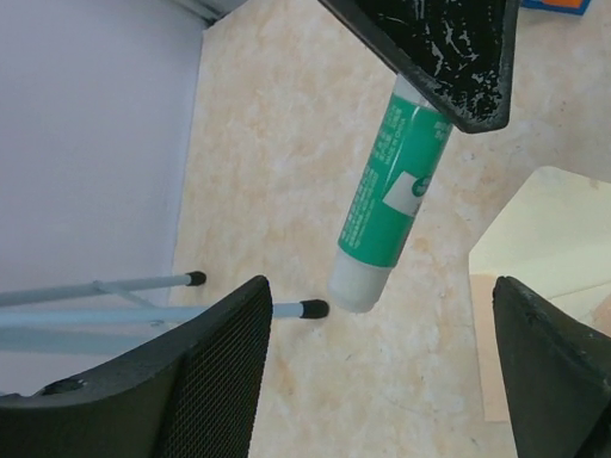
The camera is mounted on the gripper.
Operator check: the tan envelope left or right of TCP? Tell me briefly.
I'm going with right.

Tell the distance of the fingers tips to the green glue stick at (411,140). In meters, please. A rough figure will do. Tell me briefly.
My estimate: 0.04 m.

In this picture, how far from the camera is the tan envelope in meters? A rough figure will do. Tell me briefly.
Somewhere near 0.36 m.

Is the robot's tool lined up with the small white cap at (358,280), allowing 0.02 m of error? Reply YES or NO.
YES.

